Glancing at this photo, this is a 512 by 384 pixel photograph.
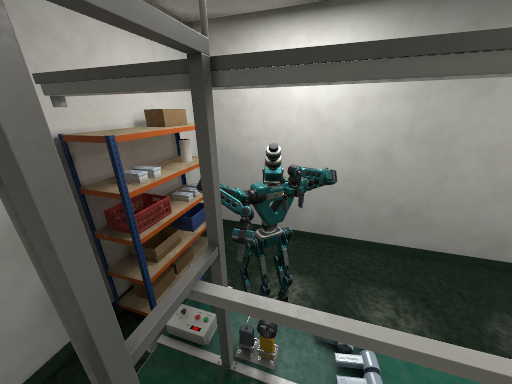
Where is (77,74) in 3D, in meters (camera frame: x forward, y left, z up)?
(0.619, 0.523, 0.344)

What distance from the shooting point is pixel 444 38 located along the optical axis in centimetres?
36.0

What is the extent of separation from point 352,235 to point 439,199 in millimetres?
1008

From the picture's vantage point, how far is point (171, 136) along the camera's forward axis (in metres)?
2.430

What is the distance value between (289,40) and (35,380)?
3499mm

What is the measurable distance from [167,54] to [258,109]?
3.689ft

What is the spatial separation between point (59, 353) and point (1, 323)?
1.663 ft

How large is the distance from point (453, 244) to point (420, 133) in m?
1.378

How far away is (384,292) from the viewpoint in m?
2.129

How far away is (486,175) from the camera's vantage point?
7.000ft

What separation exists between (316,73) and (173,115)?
1790 mm

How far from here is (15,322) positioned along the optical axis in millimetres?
1292

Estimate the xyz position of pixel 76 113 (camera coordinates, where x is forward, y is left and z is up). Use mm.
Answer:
(1492, 1266, 554)

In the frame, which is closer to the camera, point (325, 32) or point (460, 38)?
point (460, 38)

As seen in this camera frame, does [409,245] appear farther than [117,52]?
Yes

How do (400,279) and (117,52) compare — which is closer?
(117,52)

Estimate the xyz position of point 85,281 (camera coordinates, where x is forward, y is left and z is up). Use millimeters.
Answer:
(270, 218, -114)

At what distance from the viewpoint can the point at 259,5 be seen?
2117 millimetres

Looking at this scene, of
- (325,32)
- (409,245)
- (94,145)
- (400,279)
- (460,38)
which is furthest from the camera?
(409,245)

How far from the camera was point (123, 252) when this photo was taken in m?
1.974

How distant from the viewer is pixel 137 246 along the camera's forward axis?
5.055ft

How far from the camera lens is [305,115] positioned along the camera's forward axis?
2454 millimetres

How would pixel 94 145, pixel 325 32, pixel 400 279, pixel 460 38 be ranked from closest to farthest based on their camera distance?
pixel 460 38 < pixel 94 145 < pixel 325 32 < pixel 400 279
